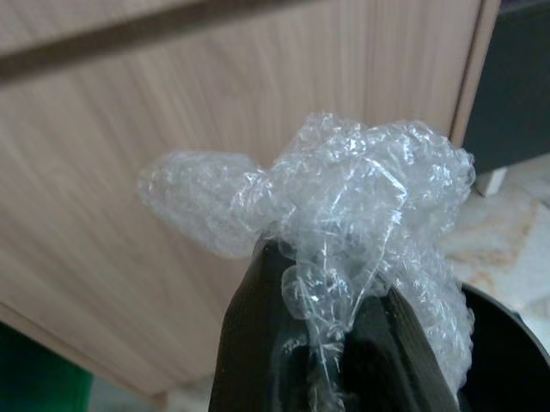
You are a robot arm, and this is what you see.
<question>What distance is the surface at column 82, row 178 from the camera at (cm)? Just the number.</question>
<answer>34.7</answer>
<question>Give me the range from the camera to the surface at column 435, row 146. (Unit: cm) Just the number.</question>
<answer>10.9</answer>
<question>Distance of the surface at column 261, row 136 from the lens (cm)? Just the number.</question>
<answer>37.5</answer>
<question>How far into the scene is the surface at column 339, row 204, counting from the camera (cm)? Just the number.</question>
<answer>8.2</answer>
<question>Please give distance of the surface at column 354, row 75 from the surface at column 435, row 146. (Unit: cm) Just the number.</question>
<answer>27.5</answer>
